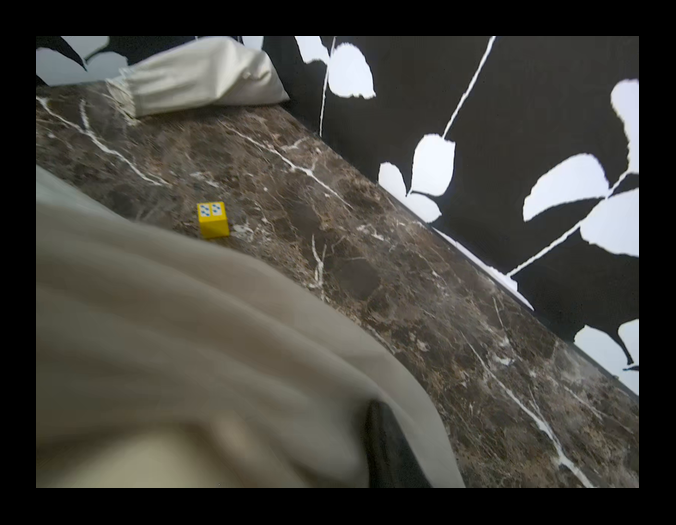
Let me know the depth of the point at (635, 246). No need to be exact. approximately 29 cm
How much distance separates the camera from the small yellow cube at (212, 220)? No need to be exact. approximately 30 cm
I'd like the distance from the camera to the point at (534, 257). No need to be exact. approximately 37 cm
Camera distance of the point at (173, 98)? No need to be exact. approximately 39 cm
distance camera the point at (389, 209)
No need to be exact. approximately 42 cm
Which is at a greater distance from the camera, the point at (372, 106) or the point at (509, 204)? the point at (372, 106)
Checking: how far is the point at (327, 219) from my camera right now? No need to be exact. approximately 38 cm
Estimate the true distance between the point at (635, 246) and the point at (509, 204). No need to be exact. approximately 13 cm
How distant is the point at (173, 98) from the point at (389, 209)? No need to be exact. approximately 37 cm
